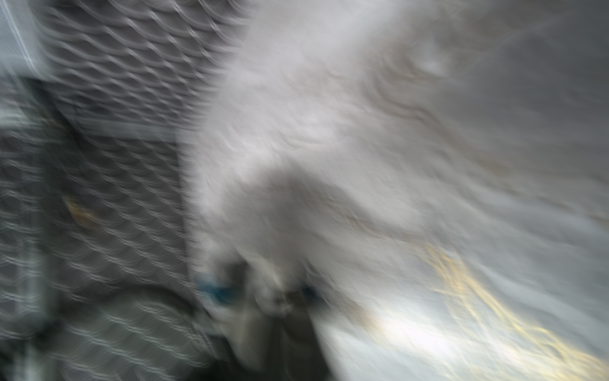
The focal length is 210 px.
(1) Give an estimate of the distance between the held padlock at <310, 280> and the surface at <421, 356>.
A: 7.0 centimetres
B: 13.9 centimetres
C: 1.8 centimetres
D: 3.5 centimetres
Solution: B
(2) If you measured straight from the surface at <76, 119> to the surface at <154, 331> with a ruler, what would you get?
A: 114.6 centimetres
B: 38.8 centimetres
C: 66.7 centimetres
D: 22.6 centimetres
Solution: C
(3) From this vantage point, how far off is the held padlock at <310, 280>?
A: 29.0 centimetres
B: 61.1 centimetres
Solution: A
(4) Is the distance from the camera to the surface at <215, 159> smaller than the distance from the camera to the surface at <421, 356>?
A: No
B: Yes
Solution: A
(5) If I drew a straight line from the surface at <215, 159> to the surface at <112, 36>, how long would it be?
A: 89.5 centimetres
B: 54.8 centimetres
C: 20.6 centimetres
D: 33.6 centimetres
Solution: D
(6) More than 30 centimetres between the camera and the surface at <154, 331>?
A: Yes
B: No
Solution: A
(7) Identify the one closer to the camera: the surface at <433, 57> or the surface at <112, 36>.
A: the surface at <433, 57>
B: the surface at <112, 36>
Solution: A
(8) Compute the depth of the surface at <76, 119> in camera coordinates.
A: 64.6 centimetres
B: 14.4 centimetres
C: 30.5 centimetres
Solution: A
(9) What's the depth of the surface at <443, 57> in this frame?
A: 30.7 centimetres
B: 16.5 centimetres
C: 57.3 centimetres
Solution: B
